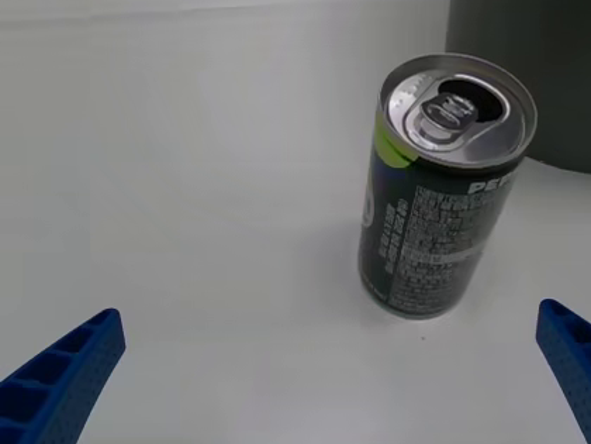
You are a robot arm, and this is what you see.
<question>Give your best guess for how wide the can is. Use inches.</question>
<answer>2 inches</answer>
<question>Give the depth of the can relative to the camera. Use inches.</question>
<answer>7 inches</answer>
